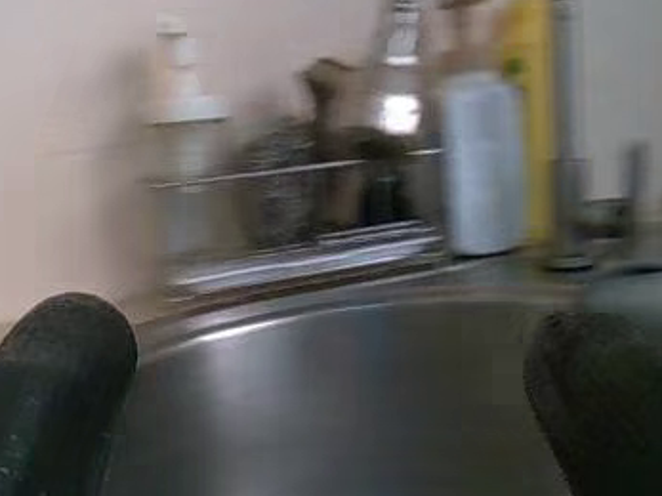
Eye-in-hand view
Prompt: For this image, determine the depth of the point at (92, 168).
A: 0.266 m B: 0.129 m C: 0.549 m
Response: C

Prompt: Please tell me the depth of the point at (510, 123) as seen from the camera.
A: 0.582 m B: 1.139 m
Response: A

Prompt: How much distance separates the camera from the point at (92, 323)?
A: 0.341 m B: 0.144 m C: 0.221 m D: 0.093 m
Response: D

